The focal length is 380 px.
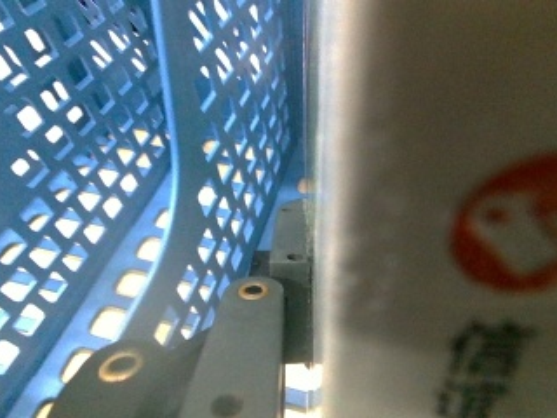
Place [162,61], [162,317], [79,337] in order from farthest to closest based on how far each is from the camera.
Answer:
[79,337]
[162,317]
[162,61]

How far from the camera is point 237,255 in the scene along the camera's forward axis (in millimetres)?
199

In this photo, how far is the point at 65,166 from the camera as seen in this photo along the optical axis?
0.192 metres

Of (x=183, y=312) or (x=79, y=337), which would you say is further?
(x=79, y=337)

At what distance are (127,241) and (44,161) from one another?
0.269ft

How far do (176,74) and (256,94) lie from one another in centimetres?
7.1

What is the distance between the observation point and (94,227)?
0.228 m

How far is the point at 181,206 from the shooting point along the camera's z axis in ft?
0.444

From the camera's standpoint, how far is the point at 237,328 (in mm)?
69

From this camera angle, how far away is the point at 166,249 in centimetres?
13.2

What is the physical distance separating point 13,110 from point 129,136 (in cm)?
7.9

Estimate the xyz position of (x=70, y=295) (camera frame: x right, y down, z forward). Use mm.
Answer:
(-113, 47, 212)

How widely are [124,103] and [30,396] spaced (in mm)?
159

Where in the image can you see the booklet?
[493, 209]

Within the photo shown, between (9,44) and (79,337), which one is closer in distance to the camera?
(9,44)

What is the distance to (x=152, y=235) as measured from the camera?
0.250 metres

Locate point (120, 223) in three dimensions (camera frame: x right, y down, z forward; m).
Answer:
(-0.099, 0.009, 0.244)

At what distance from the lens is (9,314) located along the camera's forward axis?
0.178 m
